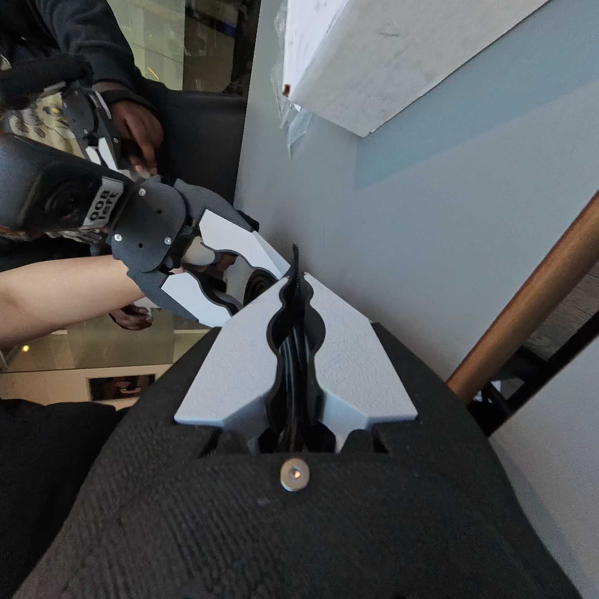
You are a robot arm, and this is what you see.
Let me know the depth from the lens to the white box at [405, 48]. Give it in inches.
roughly 3.8 inches

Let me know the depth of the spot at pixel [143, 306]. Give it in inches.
roughly 33.4 inches

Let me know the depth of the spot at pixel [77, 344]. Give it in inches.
roughly 106.7 inches

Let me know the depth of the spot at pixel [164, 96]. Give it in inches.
roughly 20.0 inches

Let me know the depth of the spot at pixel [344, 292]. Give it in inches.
roughly 6.5 inches

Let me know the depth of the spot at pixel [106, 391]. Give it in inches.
roughly 139.6 inches

